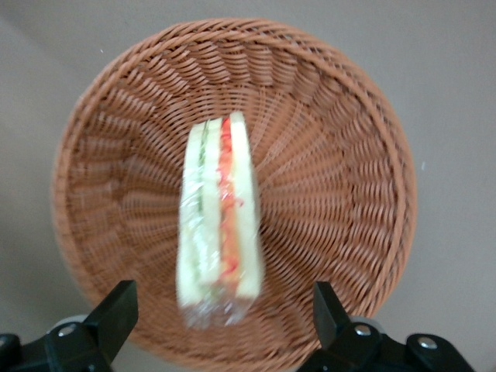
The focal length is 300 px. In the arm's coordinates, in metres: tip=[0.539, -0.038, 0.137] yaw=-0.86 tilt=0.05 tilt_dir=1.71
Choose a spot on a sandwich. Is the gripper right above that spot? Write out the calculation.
Sandwich: at (218, 243)
Spot straight below the gripper: (229, 277)
Error right in the image ~ -0.008 m
Error up in the image ~ 0.017 m
Image right, in the arm's axes = (cos(yaw), sin(yaw)) = (cos(-0.86), sin(-0.86)) = (0.652, -0.758)
Image up, in the arm's axes = (-sin(yaw), cos(yaw)) = (0.758, 0.652)
Move = error right * image right + error up * image up = -0.008 * (0.652, -0.758) + 0.017 * (0.758, 0.652) = (0.008, 0.017) m
New position = tip + move = (0.539, -0.038) + (0.008, 0.017) = (0.547, -0.021) m
Length of the move = sqrt(0.008**2 + 0.017**2) = 0.019 m
Lined up (within 0.02 m)? 0.019 < 0.02, so yes
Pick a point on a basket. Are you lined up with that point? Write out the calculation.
Basket: at (349, 156)
Spot straight below the gripper: (229, 277)
Error right in the image ~ 0.096 m
Error up in the image ~ 0.066 m
Image right, in the arm's axes = (cos(yaw), sin(yaw)) = (cos(-0.86), sin(-0.86)) = (0.652, -0.758)
Image up, in the arm's axes = (-sin(yaw), cos(yaw)) = (0.758, 0.652)
Move = error right * image right + error up * image up = 0.096 * (0.652, -0.758) + 0.066 * (0.758, 0.652) = (0.113, -0.030) m
New position = tip + move = (0.539, -0.038) + (0.113, -0.030) = (0.652, -0.068) m
Length of the move = sqrt(0.113**2 + (-0.030)**2) = 0.117 m
Lined up (within 0.02 m)? 0.117 >= 0.02, so no
